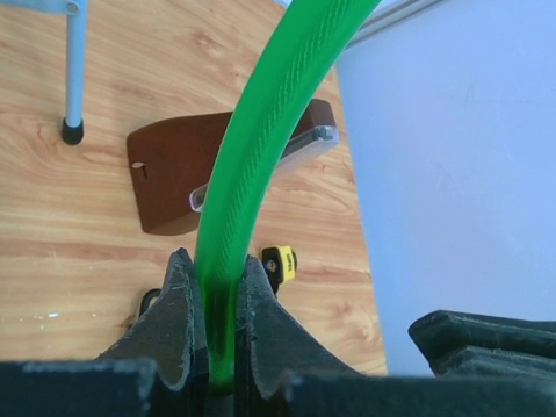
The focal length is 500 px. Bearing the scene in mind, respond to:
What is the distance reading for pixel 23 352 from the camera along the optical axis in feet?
1.185

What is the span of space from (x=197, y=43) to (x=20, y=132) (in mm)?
295

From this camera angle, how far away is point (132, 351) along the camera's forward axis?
0.078 meters

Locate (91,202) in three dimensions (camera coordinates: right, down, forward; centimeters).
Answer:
(-17.1, -0.5, 44.3)

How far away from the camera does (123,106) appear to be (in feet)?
1.653

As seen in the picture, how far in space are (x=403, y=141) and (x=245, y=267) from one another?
33.42 inches

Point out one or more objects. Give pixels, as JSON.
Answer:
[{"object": "cable", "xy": [271, 110]}]

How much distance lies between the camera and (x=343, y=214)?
0.836m

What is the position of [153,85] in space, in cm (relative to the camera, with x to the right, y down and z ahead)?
(-13.9, -13.7, 54.8)

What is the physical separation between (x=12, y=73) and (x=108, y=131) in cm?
10.3

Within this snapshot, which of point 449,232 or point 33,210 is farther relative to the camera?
point 449,232

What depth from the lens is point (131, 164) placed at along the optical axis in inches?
19.24

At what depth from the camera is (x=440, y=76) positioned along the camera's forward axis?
35.67 inches

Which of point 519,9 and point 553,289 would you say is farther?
point 519,9

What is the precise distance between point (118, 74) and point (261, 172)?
0.458 metres

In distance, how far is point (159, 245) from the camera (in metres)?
0.499

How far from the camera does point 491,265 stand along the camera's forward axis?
2.695 ft

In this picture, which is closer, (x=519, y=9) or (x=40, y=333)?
(x=40, y=333)
